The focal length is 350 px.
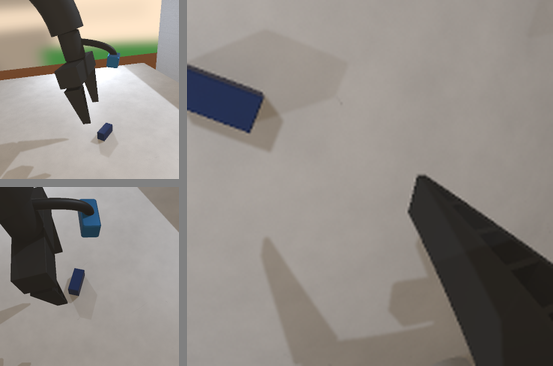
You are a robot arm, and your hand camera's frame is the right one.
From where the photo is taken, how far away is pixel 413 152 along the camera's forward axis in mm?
246

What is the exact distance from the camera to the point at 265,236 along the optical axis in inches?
9.16

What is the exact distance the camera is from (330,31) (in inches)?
7.72

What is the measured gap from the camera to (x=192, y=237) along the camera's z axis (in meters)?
0.216

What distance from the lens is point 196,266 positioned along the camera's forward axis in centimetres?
22.6

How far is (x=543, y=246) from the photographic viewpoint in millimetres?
348

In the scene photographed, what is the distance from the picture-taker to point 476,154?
267 mm
